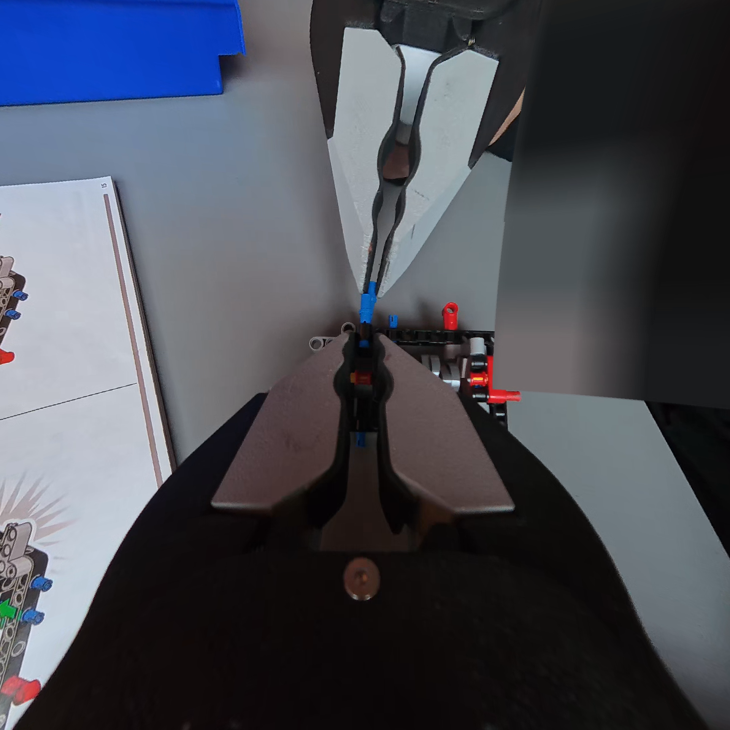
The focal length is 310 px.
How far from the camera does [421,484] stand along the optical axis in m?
0.069

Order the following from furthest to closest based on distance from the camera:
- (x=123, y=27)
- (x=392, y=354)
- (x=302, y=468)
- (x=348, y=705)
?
(x=123, y=27) > (x=392, y=354) > (x=302, y=468) > (x=348, y=705)

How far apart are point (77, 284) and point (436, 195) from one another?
0.602ft

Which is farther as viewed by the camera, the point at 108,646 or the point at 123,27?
the point at 123,27

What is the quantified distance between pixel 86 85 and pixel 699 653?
482 millimetres

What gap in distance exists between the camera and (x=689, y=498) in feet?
0.625

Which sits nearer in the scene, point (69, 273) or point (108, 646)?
point (108, 646)

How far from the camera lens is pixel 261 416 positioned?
87 millimetres

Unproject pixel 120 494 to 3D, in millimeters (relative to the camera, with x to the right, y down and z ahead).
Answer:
(-106, 56, 132)

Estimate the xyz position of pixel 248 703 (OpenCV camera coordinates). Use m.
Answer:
(-0.015, 0.042, 0.038)

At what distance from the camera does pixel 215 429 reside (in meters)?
0.152

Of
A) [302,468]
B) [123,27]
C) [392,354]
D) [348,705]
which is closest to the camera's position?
[348,705]

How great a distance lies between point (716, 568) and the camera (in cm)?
17.8

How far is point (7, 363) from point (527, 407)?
0.271m

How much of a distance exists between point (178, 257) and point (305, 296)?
0.076 meters

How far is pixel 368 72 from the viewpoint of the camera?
0.123m

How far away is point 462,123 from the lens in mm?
124

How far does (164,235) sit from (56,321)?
0.235ft

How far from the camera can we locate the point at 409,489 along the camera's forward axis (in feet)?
0.223

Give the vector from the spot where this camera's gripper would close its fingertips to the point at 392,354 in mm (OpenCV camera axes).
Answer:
(11, 11, -39)

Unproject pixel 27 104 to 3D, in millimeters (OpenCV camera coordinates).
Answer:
(-212, -163, 192)

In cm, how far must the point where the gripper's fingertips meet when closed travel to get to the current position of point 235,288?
8.6

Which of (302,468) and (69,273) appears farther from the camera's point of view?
(69,273)

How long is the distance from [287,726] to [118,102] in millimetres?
321

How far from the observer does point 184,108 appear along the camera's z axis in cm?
21.7

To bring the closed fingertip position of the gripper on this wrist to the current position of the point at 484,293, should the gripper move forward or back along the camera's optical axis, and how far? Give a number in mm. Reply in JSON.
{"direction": "forward", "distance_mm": 62}

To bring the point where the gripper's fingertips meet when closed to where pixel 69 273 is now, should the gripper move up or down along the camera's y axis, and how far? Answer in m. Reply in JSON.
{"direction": "up", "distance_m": 0.033}
